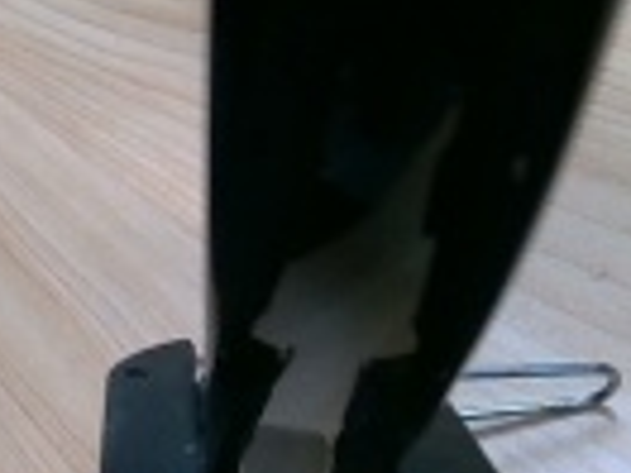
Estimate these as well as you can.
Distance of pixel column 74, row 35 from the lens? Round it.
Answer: About 37 centimeters.
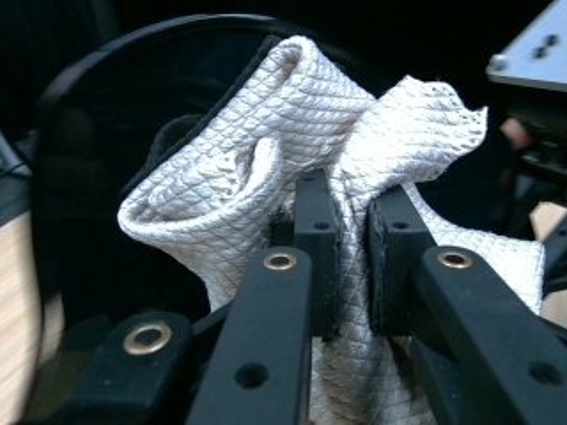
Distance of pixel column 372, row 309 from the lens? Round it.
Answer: About 9 centimeters.
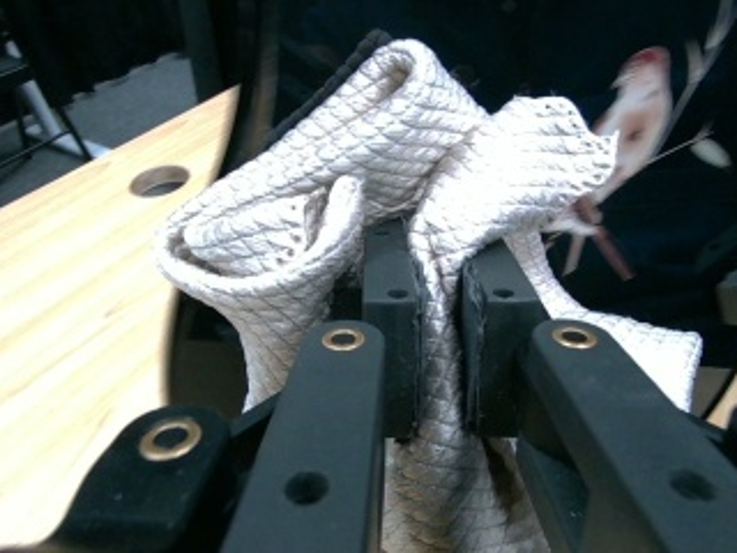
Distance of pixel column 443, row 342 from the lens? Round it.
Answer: About 9 centimeters.
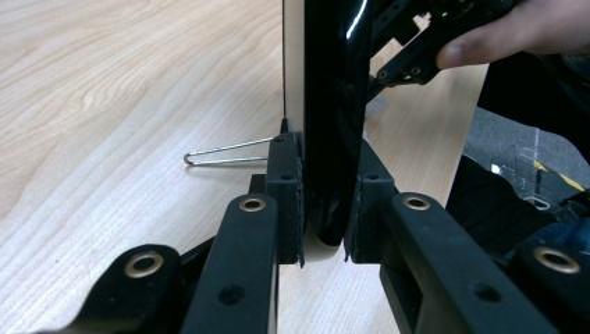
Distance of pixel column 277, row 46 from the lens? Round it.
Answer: About 32 centimeters.
